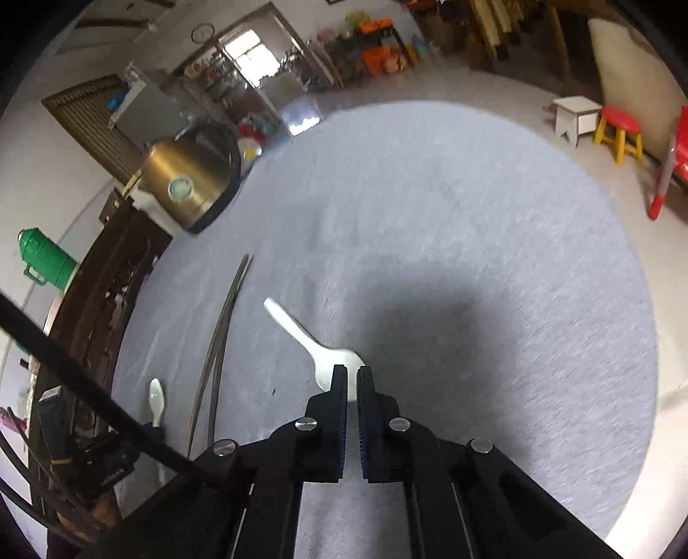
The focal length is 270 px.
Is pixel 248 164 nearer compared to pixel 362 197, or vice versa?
pixel 362 197

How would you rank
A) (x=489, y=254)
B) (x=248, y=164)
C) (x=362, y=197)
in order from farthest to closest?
(x=248, y=164) > (x=362, y=197) > (x=489, y=254)

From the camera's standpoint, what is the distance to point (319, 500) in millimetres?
130

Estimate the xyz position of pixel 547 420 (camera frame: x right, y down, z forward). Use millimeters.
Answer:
(106, 62, 97)

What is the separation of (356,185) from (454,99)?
219.4 cm

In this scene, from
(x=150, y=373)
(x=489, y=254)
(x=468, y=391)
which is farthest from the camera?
(x=150, y=373)

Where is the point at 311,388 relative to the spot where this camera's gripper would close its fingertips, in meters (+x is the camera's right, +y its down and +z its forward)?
(-0.025, 0.024, 0.046)

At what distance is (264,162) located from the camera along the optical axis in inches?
18.17

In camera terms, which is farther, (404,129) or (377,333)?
(404,129)

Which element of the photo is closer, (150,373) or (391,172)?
(391,172)

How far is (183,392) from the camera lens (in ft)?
0.782

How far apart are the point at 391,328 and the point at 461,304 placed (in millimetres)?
48

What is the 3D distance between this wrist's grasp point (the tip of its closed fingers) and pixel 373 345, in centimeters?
4.4

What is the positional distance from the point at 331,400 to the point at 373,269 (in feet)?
0.395

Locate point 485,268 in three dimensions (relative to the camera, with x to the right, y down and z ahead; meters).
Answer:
(0.092, -0.022, 0.155)

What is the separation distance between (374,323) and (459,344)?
59 mm

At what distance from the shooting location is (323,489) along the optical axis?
13.3 centimetres

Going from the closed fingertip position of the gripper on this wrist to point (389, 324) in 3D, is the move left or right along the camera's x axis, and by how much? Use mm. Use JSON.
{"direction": "right", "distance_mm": 27}

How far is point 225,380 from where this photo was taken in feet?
0.712

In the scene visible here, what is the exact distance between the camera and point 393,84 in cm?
229.4

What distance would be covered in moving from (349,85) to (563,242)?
14.478ft

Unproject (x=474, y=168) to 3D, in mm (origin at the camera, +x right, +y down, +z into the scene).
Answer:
(116, -121, 195)

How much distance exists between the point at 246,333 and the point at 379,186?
7.59 inches

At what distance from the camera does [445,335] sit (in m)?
0.151

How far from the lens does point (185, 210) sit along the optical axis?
428 millimetres

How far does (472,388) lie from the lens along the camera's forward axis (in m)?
0.128

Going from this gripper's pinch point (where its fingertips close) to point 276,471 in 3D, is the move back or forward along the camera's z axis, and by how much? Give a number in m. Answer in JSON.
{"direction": "back", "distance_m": 0.071}
